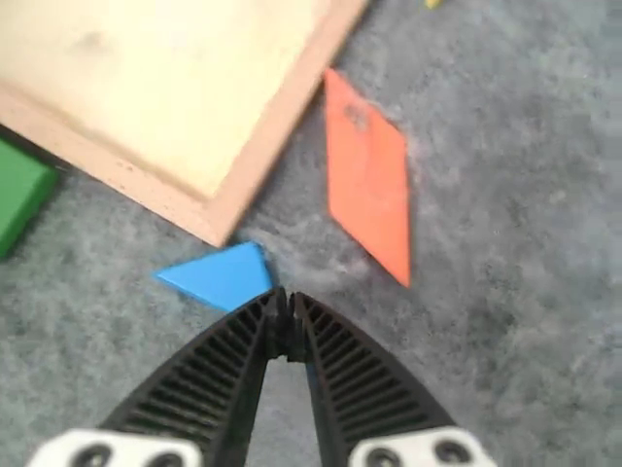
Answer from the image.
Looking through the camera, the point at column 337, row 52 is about 14.9cm away.
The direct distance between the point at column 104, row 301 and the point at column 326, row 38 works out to 11.3cm.
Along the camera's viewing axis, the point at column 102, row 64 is 14.4cm out.
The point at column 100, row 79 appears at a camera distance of 14.3cm.
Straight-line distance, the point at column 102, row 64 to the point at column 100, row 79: 0.5cm.
